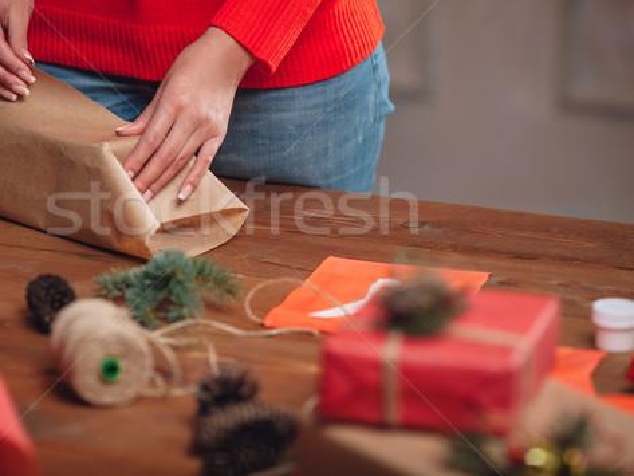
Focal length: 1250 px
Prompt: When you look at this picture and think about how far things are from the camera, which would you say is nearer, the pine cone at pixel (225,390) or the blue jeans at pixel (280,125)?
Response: the pine cone

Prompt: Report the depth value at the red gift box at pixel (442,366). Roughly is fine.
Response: around 0.7 metres

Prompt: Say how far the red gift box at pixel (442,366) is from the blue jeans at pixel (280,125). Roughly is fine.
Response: around 0.8 metres

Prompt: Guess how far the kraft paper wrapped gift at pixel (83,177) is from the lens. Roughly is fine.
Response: around 1.2 metres

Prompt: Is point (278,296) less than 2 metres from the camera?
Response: yes

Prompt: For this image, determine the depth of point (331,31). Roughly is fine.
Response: around 1.4 metres

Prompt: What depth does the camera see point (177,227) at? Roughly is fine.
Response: around 1.3 metres

